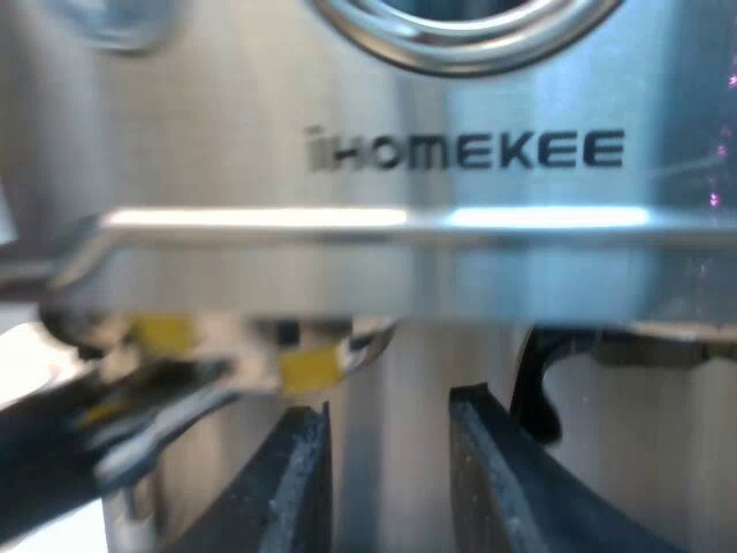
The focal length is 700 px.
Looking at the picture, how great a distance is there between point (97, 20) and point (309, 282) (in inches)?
1.75

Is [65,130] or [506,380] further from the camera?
[506,380]

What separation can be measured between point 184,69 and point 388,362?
5.93 inches

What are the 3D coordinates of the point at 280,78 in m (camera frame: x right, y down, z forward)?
(-0.013, -0.027, 0.092)

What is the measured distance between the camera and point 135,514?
0.268 m

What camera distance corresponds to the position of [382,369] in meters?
0.233

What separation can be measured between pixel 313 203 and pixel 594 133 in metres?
0.038

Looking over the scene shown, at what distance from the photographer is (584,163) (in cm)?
9.0

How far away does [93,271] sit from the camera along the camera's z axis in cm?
10.7

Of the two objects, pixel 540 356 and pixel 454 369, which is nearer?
pixel 540 356

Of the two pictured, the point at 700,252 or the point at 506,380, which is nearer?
the point at 700,252

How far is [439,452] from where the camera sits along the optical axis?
0.239 meters

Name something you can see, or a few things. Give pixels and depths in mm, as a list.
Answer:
- espresso machine (461, 150): 92 mm

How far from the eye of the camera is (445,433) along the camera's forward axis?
9.30 inches

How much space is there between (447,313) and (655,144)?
0.115 ft

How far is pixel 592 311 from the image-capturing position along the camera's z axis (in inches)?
3.82

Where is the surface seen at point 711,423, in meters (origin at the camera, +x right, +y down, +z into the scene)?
(0.104, 0.042, 0.223)

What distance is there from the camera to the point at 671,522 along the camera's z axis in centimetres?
23.5
